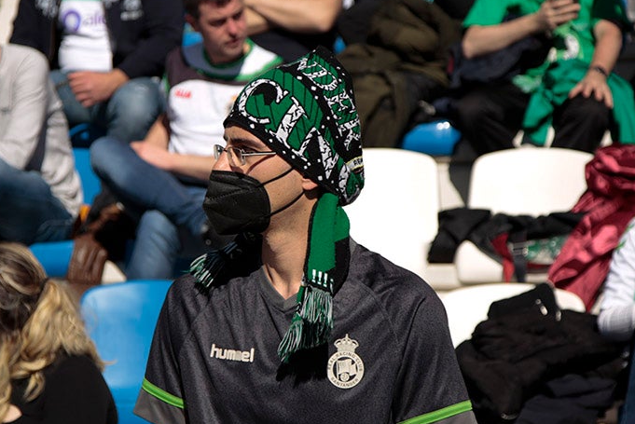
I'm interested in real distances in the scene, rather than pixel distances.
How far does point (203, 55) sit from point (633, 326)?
9.57ft

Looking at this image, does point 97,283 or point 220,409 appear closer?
point 220,409

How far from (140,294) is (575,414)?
59.2 inches

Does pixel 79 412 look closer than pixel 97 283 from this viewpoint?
Yes

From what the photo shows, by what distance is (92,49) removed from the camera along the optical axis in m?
10.1

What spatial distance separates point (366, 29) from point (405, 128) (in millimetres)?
1030

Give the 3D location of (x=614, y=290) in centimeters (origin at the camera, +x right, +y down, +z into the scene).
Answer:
(83, 22, 695)

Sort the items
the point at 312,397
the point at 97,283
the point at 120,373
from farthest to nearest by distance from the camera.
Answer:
the point at 97,283 > the point at 120,373 > the point at 312,397

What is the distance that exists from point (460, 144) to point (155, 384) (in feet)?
18.0

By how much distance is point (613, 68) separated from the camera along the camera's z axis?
9.58m

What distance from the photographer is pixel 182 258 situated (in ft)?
28.0

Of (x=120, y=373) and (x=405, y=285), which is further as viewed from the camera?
(x=120, y=373)

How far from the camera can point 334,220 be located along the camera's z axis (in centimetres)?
378

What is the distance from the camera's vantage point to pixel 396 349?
371 cm

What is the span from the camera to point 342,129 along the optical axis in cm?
379

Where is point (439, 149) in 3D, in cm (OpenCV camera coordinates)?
(46, -24, 935)

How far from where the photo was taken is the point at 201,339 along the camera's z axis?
381 cm

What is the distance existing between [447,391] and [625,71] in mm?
6285

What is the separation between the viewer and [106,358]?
7155 mm

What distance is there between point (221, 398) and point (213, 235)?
4.33 m

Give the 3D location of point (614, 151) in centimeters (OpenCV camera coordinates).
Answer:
(93, -19, 778)

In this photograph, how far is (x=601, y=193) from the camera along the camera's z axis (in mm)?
7767

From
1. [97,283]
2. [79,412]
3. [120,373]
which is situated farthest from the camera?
[97,283]
